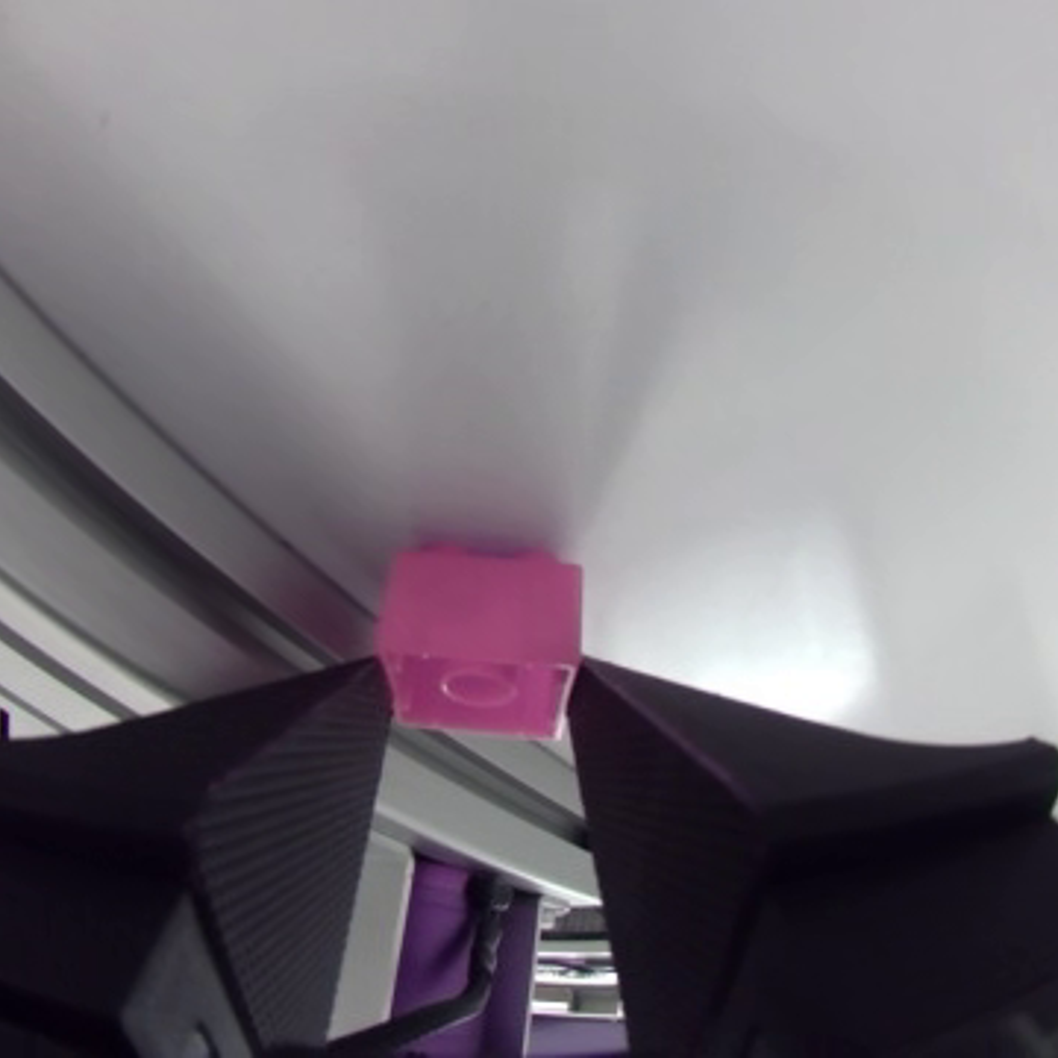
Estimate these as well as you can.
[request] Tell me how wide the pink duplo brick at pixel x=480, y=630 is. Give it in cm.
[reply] 2.9 cm
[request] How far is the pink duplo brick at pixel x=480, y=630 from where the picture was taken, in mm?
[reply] 96 mm
